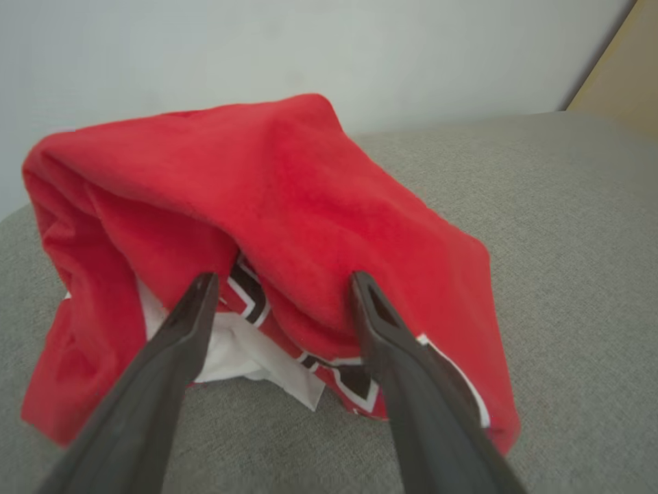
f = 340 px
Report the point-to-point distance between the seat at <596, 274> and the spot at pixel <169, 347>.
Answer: The distance is about 269 mm.
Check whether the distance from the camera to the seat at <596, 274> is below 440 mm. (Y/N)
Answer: Y.
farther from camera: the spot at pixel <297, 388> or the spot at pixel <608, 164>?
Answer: The spot at pixel <608, 164> is farther.
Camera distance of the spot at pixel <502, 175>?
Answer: It's 321 mm away.
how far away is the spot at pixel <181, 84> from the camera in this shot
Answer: It's about 342 mm away.
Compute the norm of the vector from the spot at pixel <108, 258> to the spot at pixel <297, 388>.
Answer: Somewhere around 87 mm.
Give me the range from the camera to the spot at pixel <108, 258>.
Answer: Roughly 112 mm.
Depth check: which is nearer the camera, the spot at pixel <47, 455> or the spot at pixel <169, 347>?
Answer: I'd say the spot at pixel <169, 347>.
